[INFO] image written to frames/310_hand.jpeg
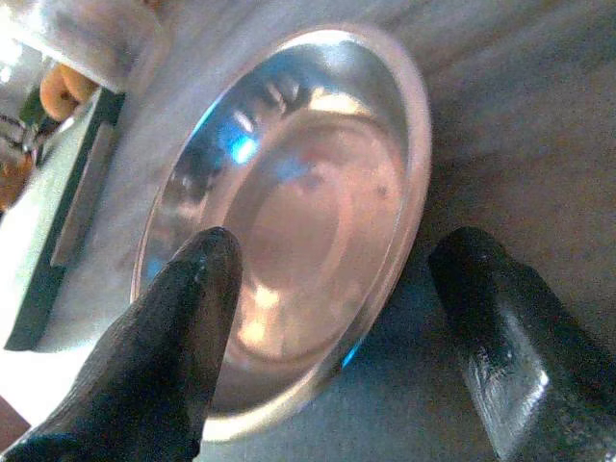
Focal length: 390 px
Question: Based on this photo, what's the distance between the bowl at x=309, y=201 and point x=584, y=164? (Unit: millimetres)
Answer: 94 mm

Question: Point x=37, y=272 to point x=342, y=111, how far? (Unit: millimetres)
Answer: 325 mm

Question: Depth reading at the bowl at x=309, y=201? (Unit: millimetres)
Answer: 157 mm

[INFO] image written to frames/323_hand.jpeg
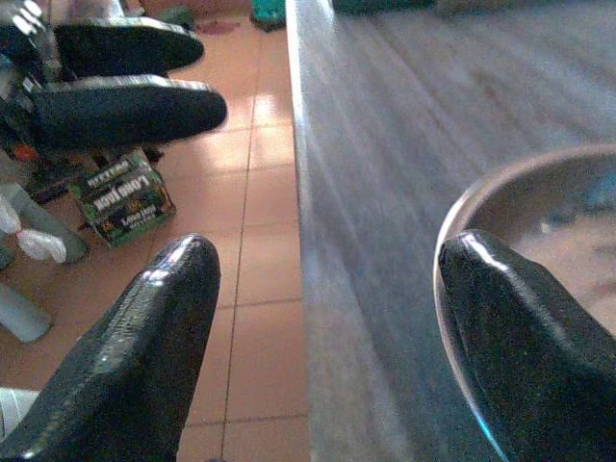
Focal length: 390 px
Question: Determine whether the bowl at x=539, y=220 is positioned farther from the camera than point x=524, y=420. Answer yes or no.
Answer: yes

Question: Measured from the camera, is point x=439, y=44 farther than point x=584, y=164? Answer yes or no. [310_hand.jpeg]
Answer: yes

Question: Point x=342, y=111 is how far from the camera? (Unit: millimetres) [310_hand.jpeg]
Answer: 152 mm

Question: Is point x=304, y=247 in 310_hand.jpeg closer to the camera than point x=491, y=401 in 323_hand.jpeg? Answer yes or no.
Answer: no

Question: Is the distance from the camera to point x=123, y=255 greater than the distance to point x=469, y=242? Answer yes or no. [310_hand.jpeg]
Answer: yes

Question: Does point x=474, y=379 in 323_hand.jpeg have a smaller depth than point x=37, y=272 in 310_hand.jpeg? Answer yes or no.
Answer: yes

